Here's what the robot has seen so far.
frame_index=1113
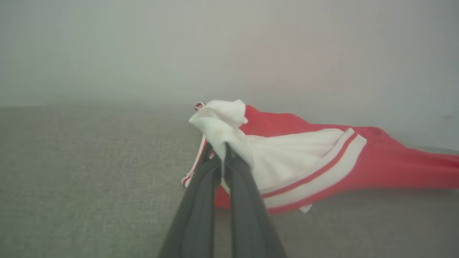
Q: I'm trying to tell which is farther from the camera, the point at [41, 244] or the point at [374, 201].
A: the point at [374, 201]
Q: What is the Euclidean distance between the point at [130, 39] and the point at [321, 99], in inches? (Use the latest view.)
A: 16.2 inches
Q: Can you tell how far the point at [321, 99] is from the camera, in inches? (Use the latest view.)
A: 15.7 inches
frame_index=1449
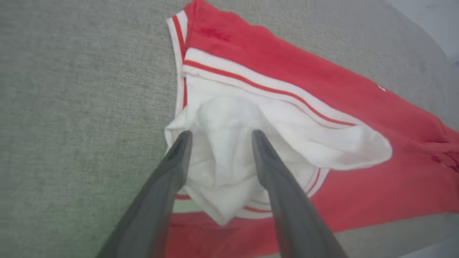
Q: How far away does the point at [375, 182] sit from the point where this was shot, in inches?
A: 7.1 inches
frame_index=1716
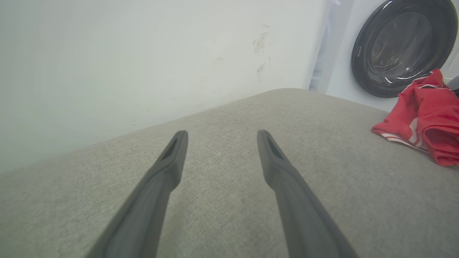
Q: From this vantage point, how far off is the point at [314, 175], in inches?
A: 7.2 inches
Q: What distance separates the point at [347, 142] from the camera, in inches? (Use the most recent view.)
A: 9.8 inches
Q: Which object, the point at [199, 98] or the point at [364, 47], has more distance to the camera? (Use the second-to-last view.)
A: the point at [364, 47]
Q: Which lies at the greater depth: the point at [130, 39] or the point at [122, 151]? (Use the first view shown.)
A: the point at [130, 39]
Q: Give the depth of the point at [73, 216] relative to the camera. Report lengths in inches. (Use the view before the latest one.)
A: 3.5 inches
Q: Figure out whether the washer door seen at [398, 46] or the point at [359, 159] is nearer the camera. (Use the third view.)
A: the point at [359, 159]
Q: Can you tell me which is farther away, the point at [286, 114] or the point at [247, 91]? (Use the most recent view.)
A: the point at [247, 91]
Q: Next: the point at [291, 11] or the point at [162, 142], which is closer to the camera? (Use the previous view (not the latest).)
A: the point at [162, 142]
